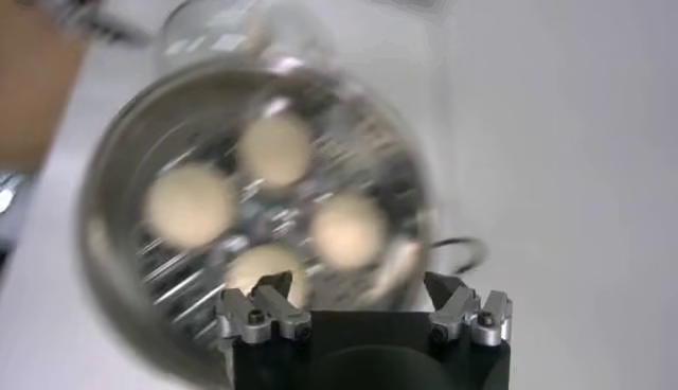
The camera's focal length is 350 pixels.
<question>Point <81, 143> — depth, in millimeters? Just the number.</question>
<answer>450</answer>
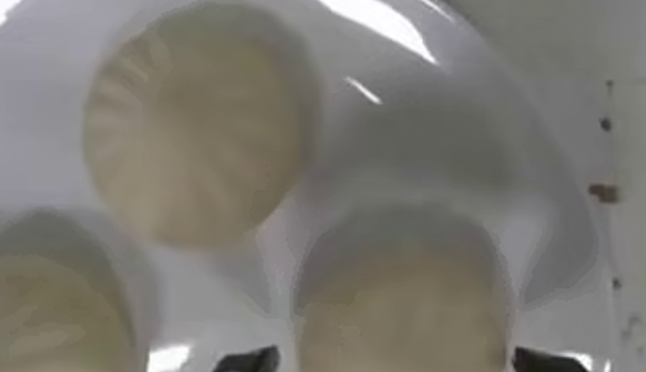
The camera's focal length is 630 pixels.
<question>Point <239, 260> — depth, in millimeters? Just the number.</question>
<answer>249</answer>
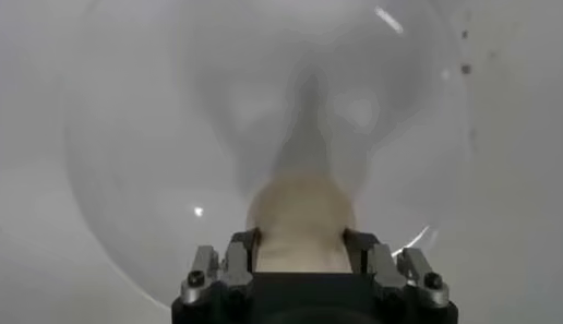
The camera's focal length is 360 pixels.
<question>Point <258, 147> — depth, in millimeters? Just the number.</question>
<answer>298</answer>
